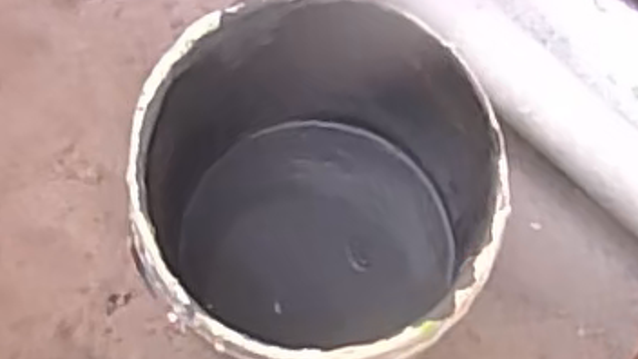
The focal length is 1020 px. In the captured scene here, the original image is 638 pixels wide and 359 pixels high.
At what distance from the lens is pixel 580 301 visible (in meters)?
0.623

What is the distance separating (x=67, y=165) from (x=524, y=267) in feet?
0.965

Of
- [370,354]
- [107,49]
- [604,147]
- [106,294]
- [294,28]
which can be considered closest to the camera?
[370,354]

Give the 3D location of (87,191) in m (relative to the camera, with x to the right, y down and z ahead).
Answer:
(-0.146, 0.008, 0.645)

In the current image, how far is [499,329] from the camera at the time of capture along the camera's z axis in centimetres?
61.2

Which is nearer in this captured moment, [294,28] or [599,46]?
[294,28]

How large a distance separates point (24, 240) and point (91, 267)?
4.5cm

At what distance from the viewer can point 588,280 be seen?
627 mm

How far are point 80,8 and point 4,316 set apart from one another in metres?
0.215

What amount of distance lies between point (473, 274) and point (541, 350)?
196mm

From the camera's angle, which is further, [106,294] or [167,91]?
[106,294]

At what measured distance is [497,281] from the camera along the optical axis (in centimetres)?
61.7

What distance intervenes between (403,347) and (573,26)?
1.062 feet

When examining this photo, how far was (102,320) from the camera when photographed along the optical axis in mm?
616

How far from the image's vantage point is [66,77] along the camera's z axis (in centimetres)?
67.6

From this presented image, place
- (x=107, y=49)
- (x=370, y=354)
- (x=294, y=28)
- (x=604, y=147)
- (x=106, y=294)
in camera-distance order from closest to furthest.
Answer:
(x=370, y=354)
(x=294, y=28)
(x=604, y=147)
(x=106, y=294)
(x=107, y=49)

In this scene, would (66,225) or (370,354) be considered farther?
(66,225)

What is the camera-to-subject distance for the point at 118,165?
65.4cm

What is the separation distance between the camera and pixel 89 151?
0.654m

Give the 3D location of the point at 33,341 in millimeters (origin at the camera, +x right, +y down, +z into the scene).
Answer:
(-171, 97, 609)

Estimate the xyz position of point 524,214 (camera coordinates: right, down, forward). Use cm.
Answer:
(12.9, 2.2, 63.4)

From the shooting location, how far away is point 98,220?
638 mm

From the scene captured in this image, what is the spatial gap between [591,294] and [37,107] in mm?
373
